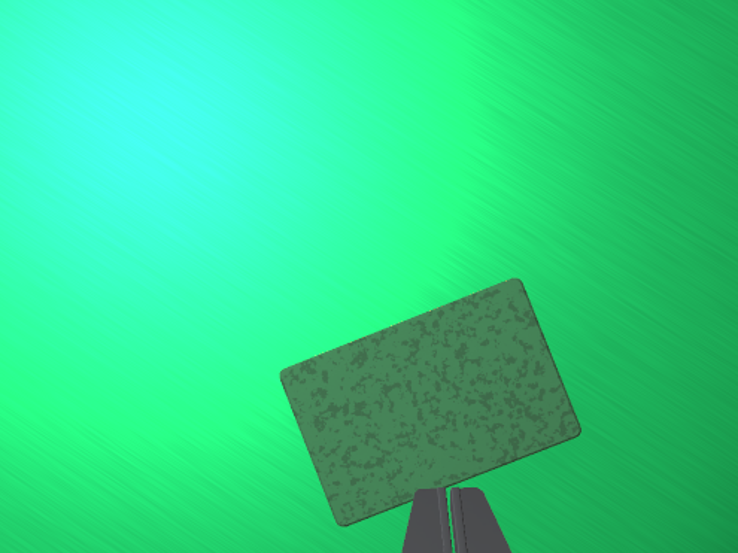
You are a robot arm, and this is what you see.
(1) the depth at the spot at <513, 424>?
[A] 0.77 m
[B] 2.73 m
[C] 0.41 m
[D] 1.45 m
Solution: [C]
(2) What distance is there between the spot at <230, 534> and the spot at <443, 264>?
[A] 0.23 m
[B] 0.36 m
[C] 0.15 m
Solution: [C]
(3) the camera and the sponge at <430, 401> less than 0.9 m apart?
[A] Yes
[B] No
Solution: [A]
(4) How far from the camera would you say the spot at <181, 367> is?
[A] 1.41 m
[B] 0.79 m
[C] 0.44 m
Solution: [C]
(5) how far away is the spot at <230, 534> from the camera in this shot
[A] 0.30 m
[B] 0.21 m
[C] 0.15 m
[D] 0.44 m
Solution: [D]
